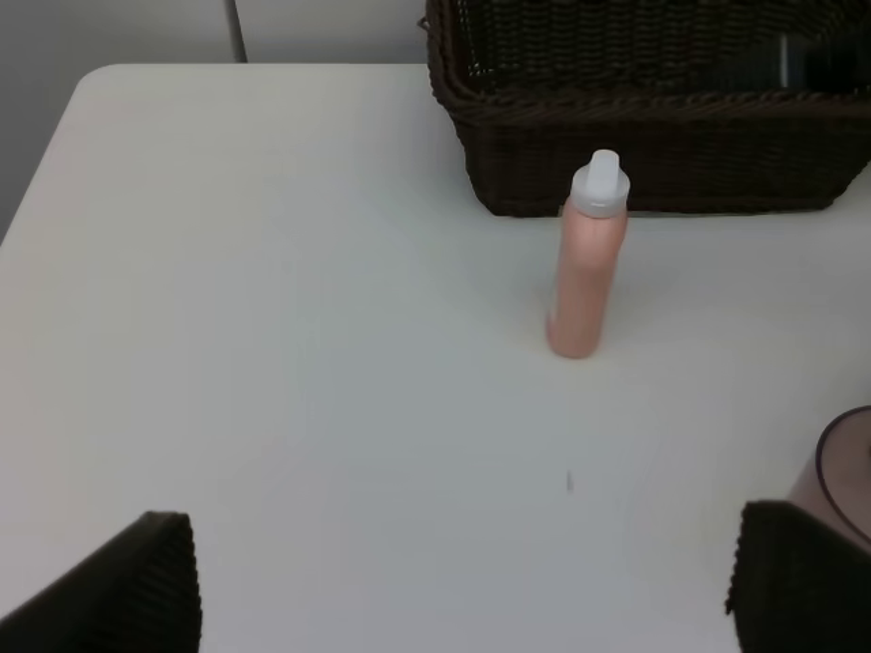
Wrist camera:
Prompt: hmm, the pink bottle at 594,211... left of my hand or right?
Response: Right for the pink bottle at 594,211.

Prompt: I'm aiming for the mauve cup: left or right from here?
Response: My answer: right.

